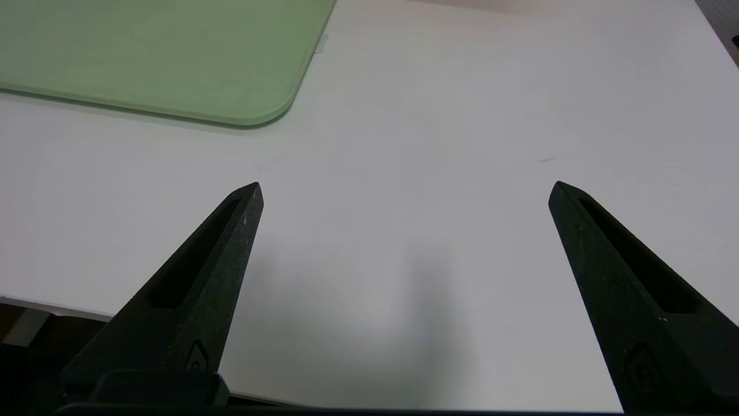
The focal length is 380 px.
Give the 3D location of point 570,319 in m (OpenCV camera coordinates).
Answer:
(0.109, 0.058, 0.205)

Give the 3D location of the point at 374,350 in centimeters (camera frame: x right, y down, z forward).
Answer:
(0.1, 6.9, 18.8)

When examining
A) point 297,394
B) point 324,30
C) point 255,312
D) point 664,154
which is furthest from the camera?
point 324,30

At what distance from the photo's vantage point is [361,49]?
34.3cm

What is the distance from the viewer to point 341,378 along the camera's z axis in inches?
7.06

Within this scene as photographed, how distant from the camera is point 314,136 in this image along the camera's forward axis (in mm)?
273

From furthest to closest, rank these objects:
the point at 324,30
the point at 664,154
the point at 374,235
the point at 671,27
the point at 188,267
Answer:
the point at 671,27
the point at 324,30
the point at 664,154
the point at 374,235
the point at 188,267

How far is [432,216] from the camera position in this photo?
0.239 meters

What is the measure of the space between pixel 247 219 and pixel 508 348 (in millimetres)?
150

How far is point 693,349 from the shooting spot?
0.226 ft

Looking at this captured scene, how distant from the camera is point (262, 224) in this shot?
8.93 inches

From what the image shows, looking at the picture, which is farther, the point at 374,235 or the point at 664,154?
the point at 664,154

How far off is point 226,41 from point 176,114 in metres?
0.100

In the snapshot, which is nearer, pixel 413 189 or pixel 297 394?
pixel 297 394

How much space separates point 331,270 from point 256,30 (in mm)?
256

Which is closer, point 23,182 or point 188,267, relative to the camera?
point 188,267

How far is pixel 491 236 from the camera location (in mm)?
234

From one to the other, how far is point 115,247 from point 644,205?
1.105 feet

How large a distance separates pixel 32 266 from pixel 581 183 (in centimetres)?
34.2

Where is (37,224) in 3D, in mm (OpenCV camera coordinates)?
(-194, 6, 216)

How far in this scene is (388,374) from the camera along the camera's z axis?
18.2 cm

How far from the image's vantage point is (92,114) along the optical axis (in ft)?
0.891

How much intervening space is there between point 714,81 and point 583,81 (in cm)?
13.6
